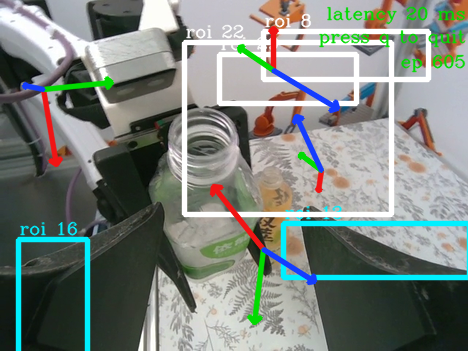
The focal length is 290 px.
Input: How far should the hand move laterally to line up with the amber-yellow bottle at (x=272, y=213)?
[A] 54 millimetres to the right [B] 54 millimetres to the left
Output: [A]
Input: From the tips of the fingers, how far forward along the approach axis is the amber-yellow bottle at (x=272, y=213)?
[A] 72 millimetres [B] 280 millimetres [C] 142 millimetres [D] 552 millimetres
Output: [C]
